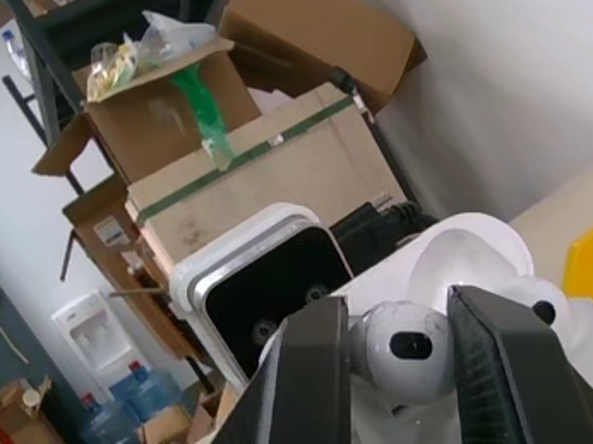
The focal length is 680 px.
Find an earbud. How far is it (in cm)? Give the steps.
Location: (400, 343)
Edge pixels: (401, 302), (401, 403)
Span in pixels = 403 − 302 = 101 px
Actual span ≈ 1.5 cm
Depth = focal length × actual span ÷ span in pixels = 680 × 1.5 ÷ 101 = 10.1 cm
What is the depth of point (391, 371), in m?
0.094
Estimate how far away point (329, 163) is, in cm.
117.9
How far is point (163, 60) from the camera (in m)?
1.065
